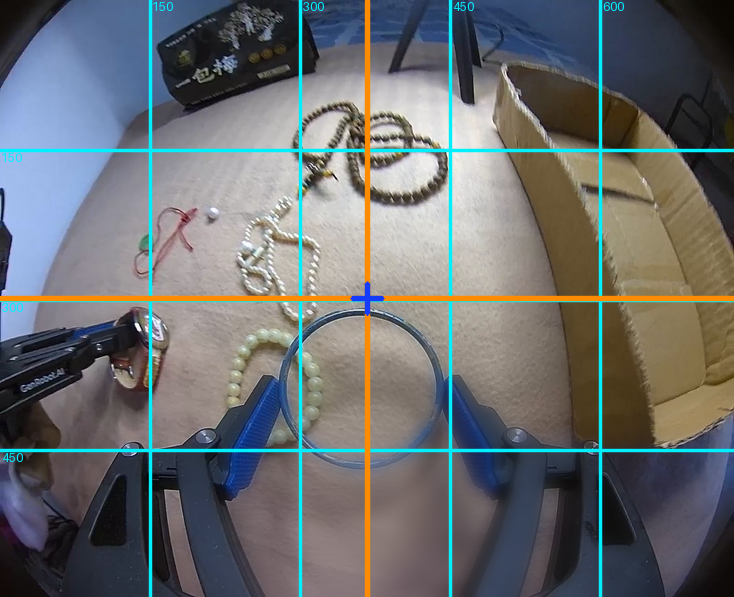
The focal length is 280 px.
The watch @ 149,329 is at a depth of 6 inches.
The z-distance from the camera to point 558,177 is 4 inches.
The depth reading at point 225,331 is 6 inches.
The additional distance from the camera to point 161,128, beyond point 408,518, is 9 inches.
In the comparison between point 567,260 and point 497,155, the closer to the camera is point 567,260.
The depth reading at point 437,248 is 6 inches.
